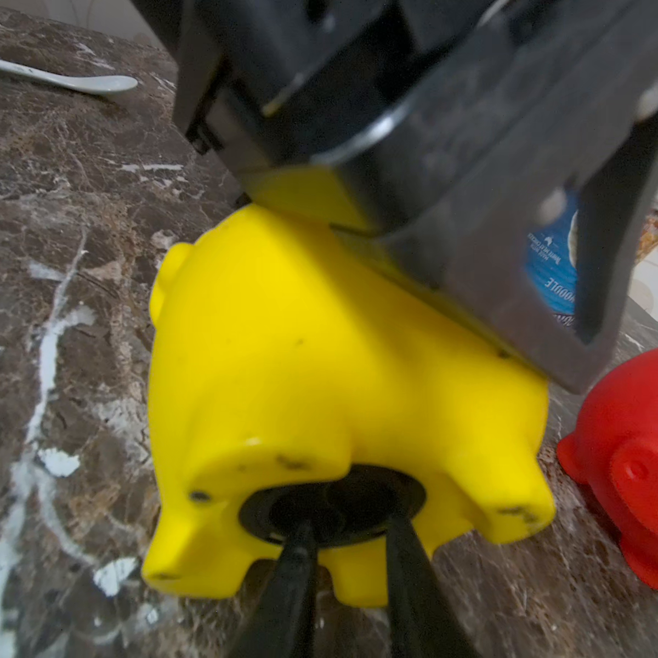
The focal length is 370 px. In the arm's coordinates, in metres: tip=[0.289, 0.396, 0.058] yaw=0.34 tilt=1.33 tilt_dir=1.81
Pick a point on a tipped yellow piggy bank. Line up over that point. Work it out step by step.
Tipped yellow piggy bank: at (309, 365)
Going straight down, the gripper lands at: (351, 537)
Offset right in the picture ≈ -0.026 m
Offset up in the picture ≈ 0.010 m
Picture right, in the arm's axes = (cos(yaw), sin(yaw)) = (cos(0.34), sin(0.34)) = (0.943, 0.333)
Picture up, in the arm's axes = (-sin(yaw), cos(yaw)) = (-0.333, 0.943)
Move = offset right · picture right + offset up · picture up = -0.026 · (0.943, 0.333) + 0.010 · (-0.333, 0.943) = (-0.028, 0.001) m
Goal = tip + move = (0.289, 0.396) + (-0.028, 0.001) = (0.261, 0.397) m
Distance to move = √((-0.028)² + 0.001²) = 0.028 m
Lined up already (within 0.02 m)? 0.028 ≥ 0.02, so no
